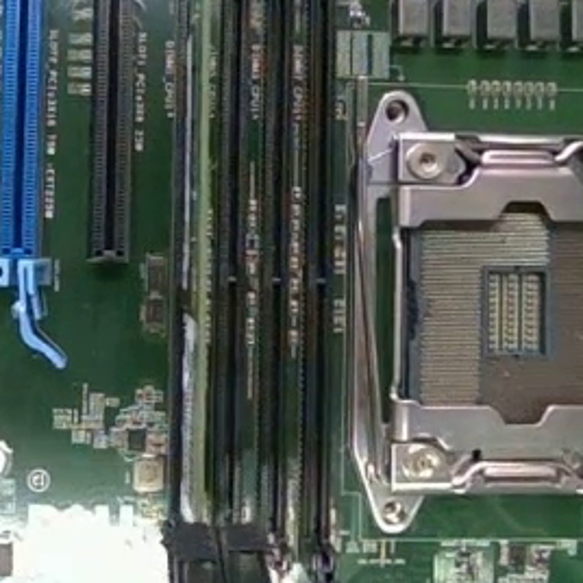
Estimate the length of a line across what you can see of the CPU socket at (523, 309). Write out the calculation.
Actual span: about 8.3 cm
Opposite edges: (523, 138), (523, 492)
Span in pixels = 492 - 138 = 354 px
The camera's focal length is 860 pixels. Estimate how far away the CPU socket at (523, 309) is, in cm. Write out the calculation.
Depth = focal length * actual span / span in pixels = 860 * 8.3 / 354 = 20.2 cm
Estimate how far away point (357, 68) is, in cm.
20.6
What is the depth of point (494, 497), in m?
0.203
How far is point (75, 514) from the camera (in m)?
0.199
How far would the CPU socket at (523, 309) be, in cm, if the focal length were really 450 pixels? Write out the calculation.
Depth = focal length * actual span / span in pixels = 450 * 8.3 / 354 = 10.6 cm
